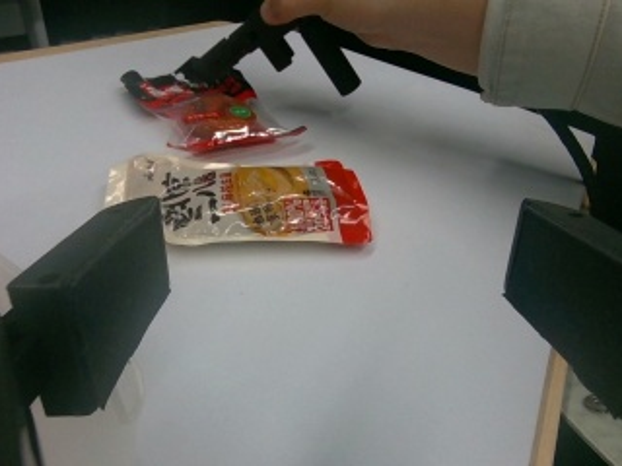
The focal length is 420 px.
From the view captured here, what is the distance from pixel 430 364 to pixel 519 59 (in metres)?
0.235

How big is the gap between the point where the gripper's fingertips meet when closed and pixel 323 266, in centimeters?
14.7

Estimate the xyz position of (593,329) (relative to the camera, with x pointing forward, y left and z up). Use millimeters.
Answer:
(76, -51, -17)

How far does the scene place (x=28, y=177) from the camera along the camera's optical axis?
273 millimetres

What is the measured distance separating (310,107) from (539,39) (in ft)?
0.703

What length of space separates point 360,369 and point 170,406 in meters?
0.086

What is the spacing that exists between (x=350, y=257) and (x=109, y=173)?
159 mm

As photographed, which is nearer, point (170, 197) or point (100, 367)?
point (100, 367)

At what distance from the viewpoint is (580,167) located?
39.6 cm

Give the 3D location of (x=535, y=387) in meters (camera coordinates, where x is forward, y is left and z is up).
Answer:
(0.209, -0.112, -0.077)

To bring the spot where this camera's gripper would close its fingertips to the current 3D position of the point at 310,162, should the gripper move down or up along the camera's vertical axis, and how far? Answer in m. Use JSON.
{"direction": "up", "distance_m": 0.054}

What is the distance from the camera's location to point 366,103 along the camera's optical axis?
468 millimetres

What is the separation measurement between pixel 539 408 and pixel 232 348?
14.9 centimetres

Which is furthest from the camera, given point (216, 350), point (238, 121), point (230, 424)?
point (238, 121)

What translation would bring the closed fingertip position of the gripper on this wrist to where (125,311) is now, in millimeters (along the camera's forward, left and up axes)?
(-28, 40, -20)

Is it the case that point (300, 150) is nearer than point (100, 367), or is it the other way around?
point (100, 367)

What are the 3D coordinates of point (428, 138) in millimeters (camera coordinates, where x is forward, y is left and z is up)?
(425, -118, 95)

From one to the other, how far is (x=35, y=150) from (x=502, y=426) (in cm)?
33.5

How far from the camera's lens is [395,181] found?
13.63 inches

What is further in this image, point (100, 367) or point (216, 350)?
point (216, 350)

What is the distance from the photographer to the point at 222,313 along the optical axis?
213mm

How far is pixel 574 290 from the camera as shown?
0.262 feet

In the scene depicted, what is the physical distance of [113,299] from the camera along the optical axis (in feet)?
0.248

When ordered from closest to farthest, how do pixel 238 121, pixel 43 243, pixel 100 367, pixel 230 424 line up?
pixel 100 367 → pixel 230 424 → pixel 43 243 → pixel 238 121

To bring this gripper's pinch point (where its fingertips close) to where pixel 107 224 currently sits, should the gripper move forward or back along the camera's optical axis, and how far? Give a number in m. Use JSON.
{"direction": "back", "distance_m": 0.025}

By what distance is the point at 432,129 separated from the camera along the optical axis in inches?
17.49

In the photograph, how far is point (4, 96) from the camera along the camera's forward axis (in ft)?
1.150
